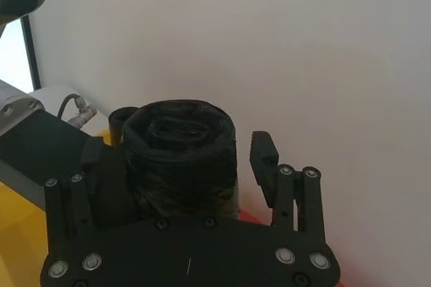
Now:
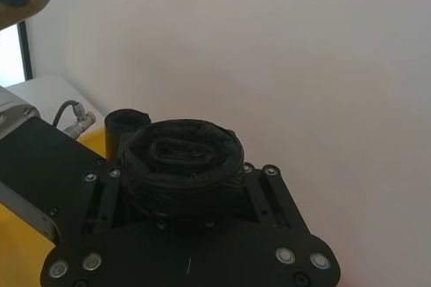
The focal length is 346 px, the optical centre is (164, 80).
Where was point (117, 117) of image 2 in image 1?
[120, 115]
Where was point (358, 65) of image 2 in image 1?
[344, 47]
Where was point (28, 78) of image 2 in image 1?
[36, 87]
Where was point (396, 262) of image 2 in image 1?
[395, 237]
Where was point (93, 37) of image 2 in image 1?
[96, 42]
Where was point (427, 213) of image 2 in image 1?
[420, 185]
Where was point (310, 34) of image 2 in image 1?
[298, 22]
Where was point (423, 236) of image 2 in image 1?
[418, 208]
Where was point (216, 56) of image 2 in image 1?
[213, 51]
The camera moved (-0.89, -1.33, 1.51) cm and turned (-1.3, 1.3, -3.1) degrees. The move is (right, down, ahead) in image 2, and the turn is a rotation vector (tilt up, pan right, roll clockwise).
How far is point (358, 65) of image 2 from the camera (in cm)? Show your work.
In image 1: (344, 47)
Lens distortion: small
Corrected for the turn = (344, 47) rotated by (1.3, -1.3, 3.1) degrees = (336, 49)
Shift in x = 336 - 358 = -22 px
Pixels from centre = 336 - 164 = 172 px
Depth = (focal length * move right - pixels from centre * move ahead) / shift = (346 * (-0.89) - 172 * 1.51) / (-22) = (-307.94 - 259.72) / (-22) = -567.66 / (-22) = 25.8 cm
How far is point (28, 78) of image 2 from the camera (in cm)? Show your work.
In image 1: (36, 87)
Lens distortion: small
Corrected for the turn = (36, 87) rotated by (1.3, -1.3, 3.1) degrees = (27, 72)
Shift in y = 72 - 78 = -6 px, too small to triangulate
Depth by eye ≈ 92.0 cm
